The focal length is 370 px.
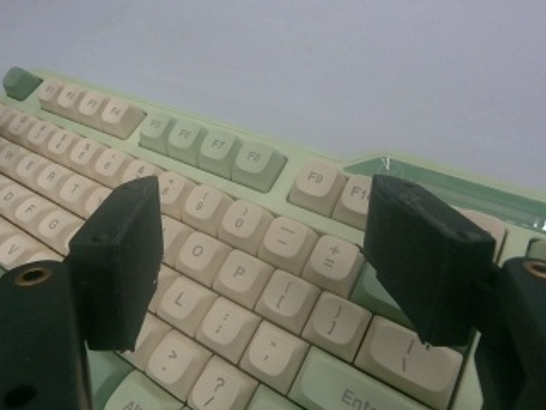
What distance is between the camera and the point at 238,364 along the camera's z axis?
0.407 feet

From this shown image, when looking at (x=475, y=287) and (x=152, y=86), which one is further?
(x=152, y=86)

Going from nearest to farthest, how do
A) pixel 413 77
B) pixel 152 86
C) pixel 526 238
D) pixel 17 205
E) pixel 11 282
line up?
pixel 11 282 < pixel 526 238 < pixel 17 205 < pixel 413 77 < pixel 152 86

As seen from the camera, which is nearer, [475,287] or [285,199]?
[475,287]

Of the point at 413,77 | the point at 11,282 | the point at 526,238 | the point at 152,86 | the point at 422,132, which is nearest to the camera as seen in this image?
the point at 11,282

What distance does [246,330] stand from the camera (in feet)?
0.412

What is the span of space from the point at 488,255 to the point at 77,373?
0.243 feet

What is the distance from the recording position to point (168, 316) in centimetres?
13.2

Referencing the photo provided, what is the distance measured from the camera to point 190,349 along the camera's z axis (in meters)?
0.124

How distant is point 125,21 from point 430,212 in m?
0.330

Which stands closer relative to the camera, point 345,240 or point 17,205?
point 345,240

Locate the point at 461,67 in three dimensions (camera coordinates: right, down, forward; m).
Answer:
(0.110, -0.081, 0.228)

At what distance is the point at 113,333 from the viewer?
72mm

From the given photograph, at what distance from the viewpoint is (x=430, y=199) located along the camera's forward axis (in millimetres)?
91

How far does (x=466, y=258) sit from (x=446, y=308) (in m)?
0.011

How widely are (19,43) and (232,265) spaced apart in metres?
0.337

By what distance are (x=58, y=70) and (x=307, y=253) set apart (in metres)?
0.273

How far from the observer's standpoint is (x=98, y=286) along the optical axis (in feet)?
0.227

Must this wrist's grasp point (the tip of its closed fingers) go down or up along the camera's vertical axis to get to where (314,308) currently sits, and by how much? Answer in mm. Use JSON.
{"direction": "down", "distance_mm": 28}

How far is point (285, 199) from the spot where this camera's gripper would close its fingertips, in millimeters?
44

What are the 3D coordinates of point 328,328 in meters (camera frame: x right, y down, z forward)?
(0.018, 0.040, 0.122)

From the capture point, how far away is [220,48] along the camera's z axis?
0.273m

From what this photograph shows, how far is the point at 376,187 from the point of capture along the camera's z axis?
10.0cm

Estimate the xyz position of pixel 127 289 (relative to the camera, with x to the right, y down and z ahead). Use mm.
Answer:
(-30, 17, 73)

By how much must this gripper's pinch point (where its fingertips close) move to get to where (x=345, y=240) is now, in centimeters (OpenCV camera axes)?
(2.7, 0.6, 2.1)

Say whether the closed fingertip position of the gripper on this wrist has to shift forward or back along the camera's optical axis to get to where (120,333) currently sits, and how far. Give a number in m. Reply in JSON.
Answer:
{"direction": "back", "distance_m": 0.041}

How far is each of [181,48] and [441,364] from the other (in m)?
0.266
